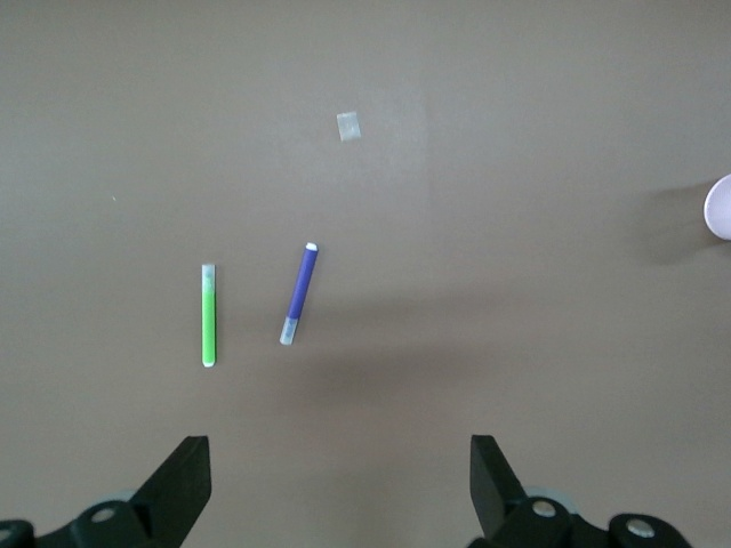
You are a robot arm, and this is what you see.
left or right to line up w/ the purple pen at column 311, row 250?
Hmm, left.
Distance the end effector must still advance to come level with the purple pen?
The purple pen: 0.386 m.
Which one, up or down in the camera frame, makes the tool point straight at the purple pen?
Shift up, then it points at the purple pen.
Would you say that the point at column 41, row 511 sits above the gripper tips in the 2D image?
No.
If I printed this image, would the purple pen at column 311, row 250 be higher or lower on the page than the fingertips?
The purple pen at column 311, row 250 is higher in the image.
